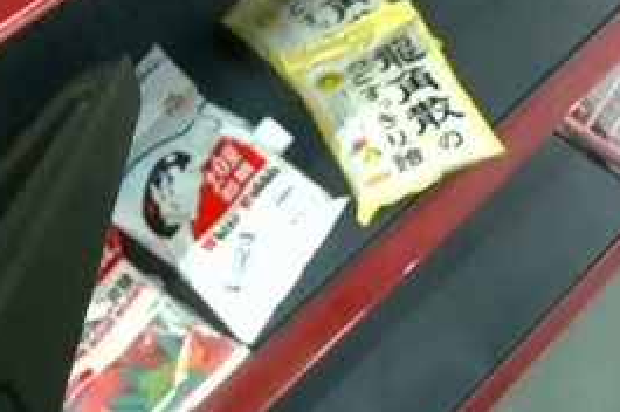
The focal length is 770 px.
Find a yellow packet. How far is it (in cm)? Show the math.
Location: (405, 129)
Endpoints: (325, 141), (453, 73)
Apparent size = √((453 - 325)² + (141 - 73)²) = 145 px
Physical size ≈ 12.7 cm
Distance from the camera = focal length × physical size / apparent size = 770 × 12.7 / 145 = 67.4 cm
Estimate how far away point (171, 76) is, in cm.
68.5
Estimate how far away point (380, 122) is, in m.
0.66
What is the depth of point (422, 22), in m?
0.72
